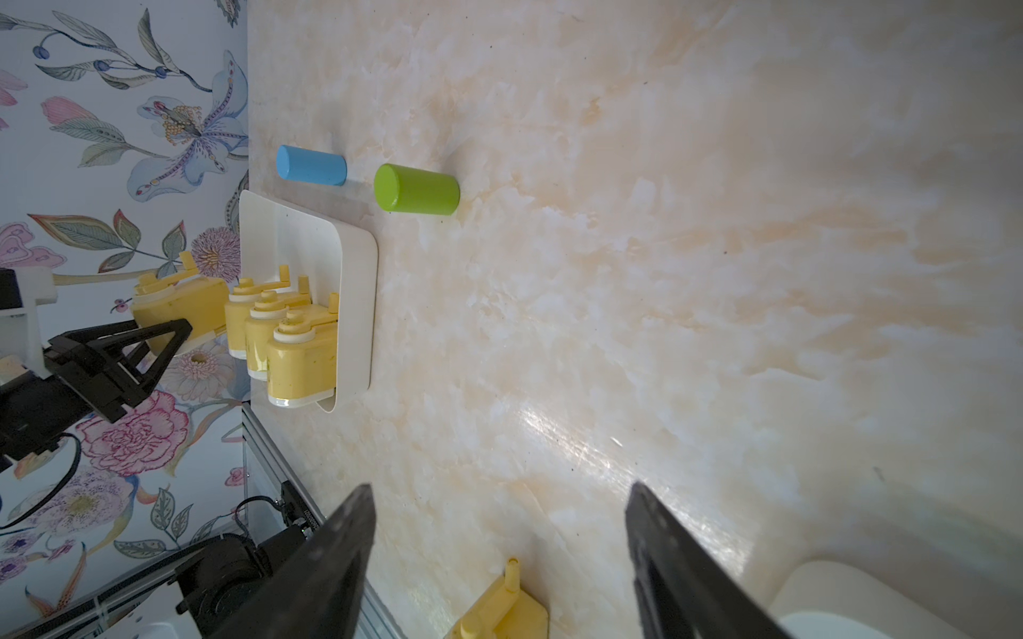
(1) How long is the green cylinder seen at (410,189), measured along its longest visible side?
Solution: 6.2cm
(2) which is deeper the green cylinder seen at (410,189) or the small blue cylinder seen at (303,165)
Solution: the small blue cylinder
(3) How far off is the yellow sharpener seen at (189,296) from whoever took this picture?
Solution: 38.7cm
